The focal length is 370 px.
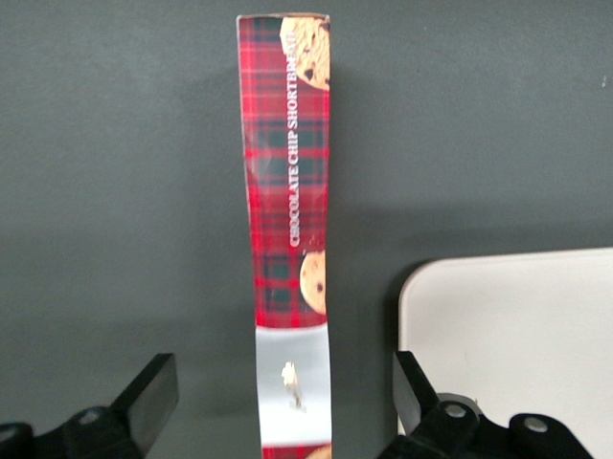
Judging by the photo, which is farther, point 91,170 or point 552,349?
point 552,349

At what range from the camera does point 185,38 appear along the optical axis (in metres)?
0.228

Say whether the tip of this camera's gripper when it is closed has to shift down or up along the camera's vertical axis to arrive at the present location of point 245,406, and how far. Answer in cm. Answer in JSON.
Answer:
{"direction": "down", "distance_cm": 8.2}

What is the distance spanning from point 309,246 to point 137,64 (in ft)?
0.538

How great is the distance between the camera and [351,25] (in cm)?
23.4

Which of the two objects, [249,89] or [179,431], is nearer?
[249,89]

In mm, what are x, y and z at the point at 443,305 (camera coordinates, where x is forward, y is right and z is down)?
(279, 102, 54)

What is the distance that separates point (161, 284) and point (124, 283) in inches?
0.98

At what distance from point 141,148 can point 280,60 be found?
0.426 feet

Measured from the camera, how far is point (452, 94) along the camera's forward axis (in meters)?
0.249

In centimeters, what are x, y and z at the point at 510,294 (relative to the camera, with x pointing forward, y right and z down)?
(28.2, 15.3, 4.5)

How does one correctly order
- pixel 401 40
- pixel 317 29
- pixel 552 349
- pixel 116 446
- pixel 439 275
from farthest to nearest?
pixel 552 349 → pixel 439 275 → pixel 401 40 → pixel 317 29 → pixel 116 446

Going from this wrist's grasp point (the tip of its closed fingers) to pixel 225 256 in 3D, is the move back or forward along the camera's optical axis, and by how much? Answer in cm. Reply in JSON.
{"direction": "forward", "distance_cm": 9.8}

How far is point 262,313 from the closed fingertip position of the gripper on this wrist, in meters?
0.025

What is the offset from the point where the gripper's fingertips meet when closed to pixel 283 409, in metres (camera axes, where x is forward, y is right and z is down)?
(0.032, -0.002, 0.040)

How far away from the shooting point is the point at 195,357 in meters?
0.276

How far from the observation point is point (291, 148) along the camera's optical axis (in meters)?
0.163

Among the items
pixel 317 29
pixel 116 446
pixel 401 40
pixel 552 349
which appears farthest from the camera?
pixel 552 349

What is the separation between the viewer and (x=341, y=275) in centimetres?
27.2

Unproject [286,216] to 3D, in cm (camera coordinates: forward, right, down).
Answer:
(16.9, -1.0, -0.8)

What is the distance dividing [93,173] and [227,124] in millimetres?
93

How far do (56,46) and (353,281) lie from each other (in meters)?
0.243

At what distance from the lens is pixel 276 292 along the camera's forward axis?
177 millimetres

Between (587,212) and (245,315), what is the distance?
10.44 inches

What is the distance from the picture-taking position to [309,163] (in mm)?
165

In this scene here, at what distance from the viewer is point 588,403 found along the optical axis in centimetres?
31.0

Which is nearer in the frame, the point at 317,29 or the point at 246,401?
the point at 317,29
